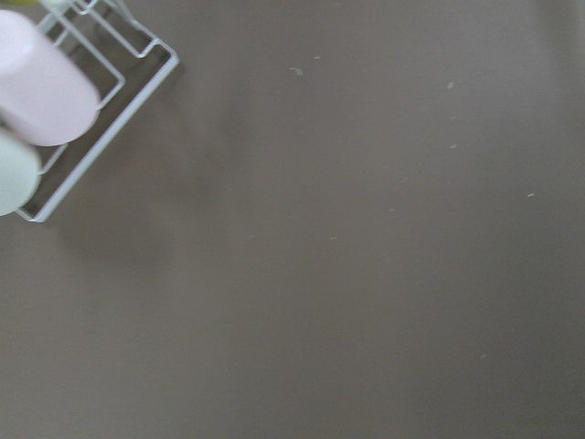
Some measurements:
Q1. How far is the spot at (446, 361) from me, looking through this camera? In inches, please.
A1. approximately 17.0 in

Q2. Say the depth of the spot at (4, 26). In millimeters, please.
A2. approximately 285 mm

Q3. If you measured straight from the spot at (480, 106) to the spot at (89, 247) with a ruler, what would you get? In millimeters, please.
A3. approximately 436 mm

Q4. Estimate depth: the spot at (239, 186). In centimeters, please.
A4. approximately 44.2 cm

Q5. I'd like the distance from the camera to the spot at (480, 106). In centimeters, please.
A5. approximately 45.9 cm

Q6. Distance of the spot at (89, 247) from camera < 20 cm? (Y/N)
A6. N

